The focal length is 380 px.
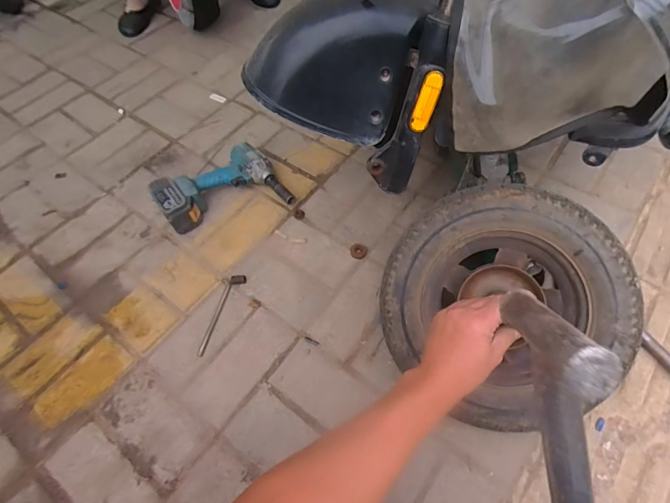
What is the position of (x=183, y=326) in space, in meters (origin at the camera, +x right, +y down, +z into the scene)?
(-0.274, 0.136, 0.709)

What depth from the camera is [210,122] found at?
1003 mm

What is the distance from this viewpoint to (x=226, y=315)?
70.5 centimetres

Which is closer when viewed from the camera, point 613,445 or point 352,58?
point 352,58

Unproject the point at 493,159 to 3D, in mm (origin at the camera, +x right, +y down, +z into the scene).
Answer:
(279, -162, 647)

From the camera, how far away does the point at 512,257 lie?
0.545 metres

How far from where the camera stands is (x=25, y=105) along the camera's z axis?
1112mm

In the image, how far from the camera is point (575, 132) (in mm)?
473

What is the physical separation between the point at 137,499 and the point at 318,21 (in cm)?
69.5

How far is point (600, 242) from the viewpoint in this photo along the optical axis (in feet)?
1.533

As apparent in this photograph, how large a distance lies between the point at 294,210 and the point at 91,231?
44.9 cm

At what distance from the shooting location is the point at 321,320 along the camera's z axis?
684 millimetres

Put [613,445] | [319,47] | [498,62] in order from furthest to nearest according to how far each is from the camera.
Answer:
[613,445]
[319,47]
[498,62]

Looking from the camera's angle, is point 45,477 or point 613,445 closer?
point 613,445

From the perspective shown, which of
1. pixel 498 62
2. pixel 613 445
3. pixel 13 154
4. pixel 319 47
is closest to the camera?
pixel 498 62

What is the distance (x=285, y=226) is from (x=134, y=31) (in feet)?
3.197

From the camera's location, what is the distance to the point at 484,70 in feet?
1.312

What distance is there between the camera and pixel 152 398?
2.138 ft

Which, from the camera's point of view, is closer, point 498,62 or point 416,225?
point 498,62

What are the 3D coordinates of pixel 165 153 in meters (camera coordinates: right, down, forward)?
(-0.414, -0.243, 0.963)

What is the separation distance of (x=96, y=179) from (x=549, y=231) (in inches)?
38.35

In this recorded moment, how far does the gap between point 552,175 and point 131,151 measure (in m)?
1.026

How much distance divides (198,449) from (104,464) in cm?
14.0
